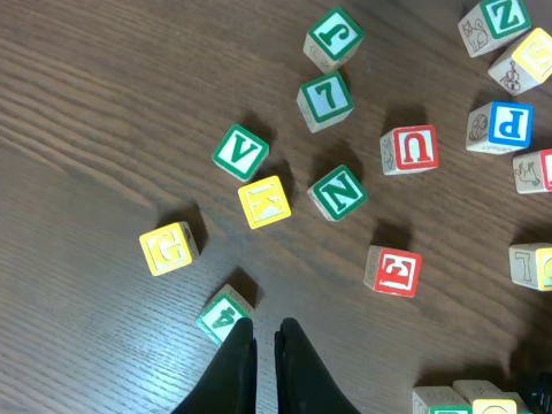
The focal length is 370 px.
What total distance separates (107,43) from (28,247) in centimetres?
17.2

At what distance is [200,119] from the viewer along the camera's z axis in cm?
28.9

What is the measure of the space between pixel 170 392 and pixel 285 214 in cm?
16.6

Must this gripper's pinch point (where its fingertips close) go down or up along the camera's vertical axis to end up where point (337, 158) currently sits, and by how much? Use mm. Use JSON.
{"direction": "up", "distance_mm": 72}

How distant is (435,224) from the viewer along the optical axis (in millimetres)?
293

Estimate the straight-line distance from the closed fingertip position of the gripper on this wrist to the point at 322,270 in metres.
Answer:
0.199

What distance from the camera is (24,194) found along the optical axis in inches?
11.16

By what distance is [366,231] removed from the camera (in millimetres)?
291

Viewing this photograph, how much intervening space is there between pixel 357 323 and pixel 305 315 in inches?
1.59

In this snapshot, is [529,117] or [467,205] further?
[467,205]

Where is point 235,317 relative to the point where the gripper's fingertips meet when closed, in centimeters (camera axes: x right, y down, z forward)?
(-2.4, 4.3, 16.2)

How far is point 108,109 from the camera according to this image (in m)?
0.287

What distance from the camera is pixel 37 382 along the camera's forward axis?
0.921ft

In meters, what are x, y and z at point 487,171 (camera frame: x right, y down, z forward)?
(0.164, -0.027, 0.296)

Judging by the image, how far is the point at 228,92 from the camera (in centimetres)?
29.1

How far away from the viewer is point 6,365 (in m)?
0.280

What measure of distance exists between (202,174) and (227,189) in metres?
0.022

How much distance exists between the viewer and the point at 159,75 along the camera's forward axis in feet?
0.949

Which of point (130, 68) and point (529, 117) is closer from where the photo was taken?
point (529, 117)

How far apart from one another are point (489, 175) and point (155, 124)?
26.3 centimetres

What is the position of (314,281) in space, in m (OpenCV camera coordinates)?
(0.029, 0.057, 0.289)

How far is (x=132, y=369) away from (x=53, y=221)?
131 millimetres

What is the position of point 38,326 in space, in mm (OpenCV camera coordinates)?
(-185, 93, 281)

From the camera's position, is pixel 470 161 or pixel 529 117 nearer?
pixel 529 117

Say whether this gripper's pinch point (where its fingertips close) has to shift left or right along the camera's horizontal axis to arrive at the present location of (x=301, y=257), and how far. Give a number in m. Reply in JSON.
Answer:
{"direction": "right", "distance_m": 0.024}
